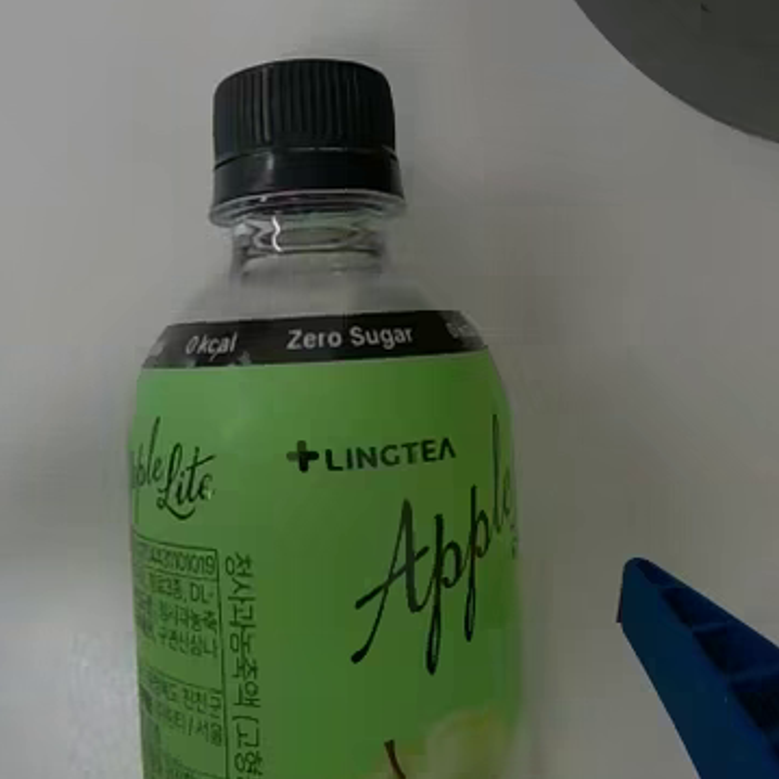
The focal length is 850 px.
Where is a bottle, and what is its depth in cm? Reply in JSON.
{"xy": [335, 628], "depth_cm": 11.3}
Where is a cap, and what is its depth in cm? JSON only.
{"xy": [302, 133], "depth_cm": 13.1}
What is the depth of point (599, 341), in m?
0.177
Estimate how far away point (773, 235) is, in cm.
17.8
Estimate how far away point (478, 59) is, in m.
0.178
